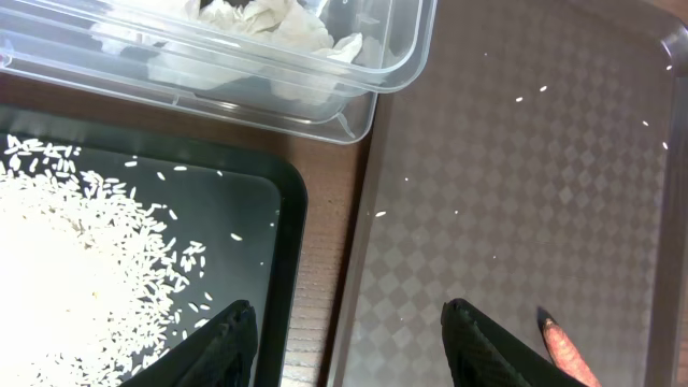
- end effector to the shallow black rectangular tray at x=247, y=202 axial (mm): 121
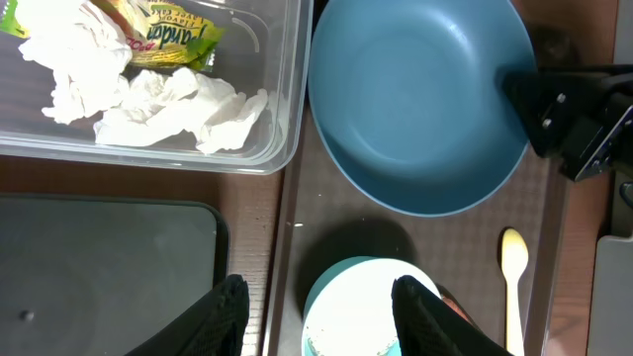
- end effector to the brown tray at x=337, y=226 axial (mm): 164
